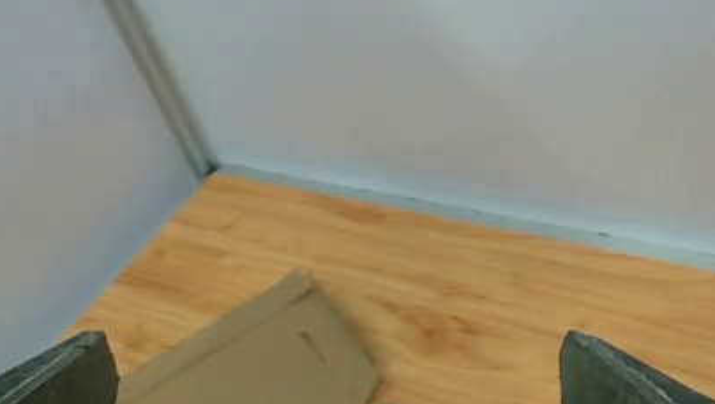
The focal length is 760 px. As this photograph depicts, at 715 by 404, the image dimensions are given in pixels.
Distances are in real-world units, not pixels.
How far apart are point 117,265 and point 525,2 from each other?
621 mm

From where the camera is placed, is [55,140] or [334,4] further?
[55,140]

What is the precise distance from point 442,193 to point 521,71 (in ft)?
0.657

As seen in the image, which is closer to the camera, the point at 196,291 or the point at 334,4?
the point at 334,4

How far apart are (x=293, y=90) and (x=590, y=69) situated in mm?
357

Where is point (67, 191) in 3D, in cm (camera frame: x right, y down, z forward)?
(-35.5, -1.2, 92.2)

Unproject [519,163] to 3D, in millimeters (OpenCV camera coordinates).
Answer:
(165, -38, 784)

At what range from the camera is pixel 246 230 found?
936 mm

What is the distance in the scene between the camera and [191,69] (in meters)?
0.978

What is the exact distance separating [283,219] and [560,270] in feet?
1.136

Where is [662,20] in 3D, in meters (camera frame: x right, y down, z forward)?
(0.239, -0.141, 0.611)

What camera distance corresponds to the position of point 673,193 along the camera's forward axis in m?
0.705

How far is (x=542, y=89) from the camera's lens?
71.1cm

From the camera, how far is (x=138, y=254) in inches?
37.76

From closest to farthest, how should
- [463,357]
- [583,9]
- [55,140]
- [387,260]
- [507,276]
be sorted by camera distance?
1. [583,9]
2. [463,357]
3. [507,276]
4. [387,260]
5. [55,140]

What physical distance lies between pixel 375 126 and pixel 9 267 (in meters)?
0.455

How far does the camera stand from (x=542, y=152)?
760 mm

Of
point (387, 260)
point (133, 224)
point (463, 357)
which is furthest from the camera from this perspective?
point (133, 224)

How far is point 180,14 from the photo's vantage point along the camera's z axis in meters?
0.919

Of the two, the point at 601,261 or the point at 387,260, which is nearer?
the point at 601,261

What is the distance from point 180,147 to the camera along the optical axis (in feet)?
3.482

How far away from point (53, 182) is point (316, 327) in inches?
14.87

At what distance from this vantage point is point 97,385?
0.138m
